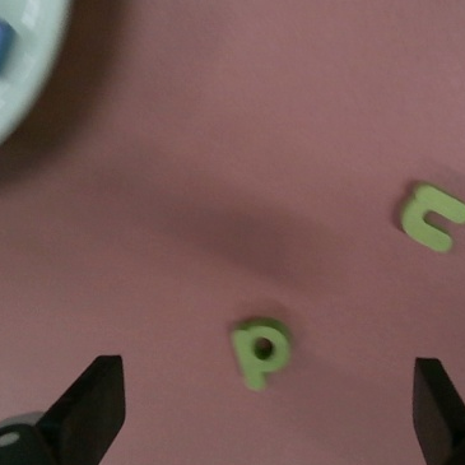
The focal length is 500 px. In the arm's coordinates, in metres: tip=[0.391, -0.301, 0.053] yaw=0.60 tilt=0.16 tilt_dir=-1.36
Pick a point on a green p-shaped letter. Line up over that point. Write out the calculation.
Green p-shaped letter: pixel (260, 350)
Going straight down, the gripper lands at: (285, 303)
Offset right in the image ≈ -0.012 m
Offset up in the image ≈ -0.023 m
Image right, in the arm's axes = (cos(yaw), sin(yaw)) = (cos(0.60), sin(0.60)) = (0.825, 0.565)
Image up, in the arm's axes = (-sin(yaw), cos(yaw)) = (-0.565, 0.825)
Move = offset right × image right + offset up × image up = -0.012 × (0.825, 0.565) + (-0.023) × (-0.565, 0.825) = (0.003, -0.026) m
New position = tip + move = (0.391, -0.301) + (0.003, -0.026) = (0.394, -0.327) m
Length of the move = √(0.003² + (-0.026)²) = 0.026 m
Lined up to begin with (within 0.02 m)? 0.026 ≥ 0.02, so no
